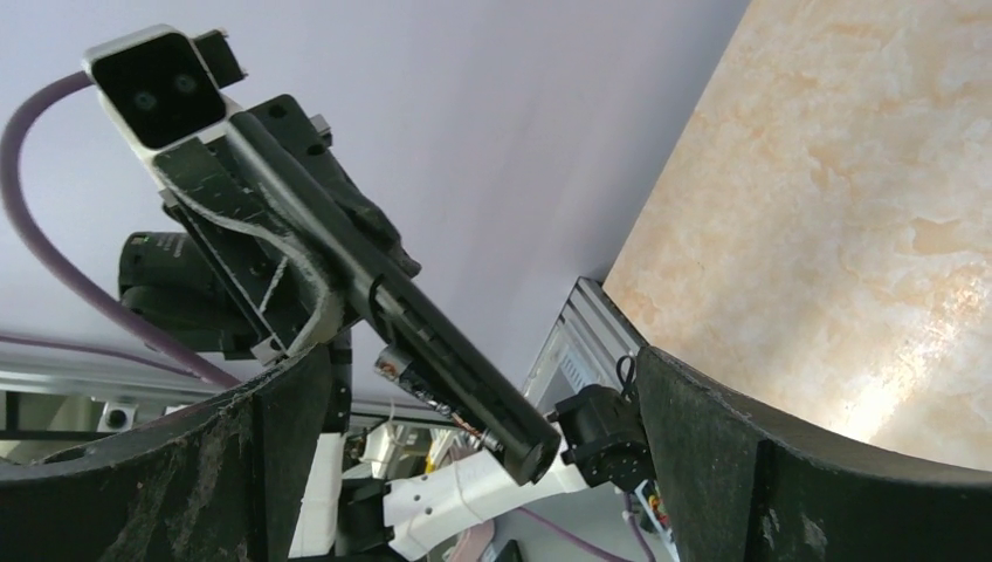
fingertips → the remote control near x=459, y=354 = 26 mm
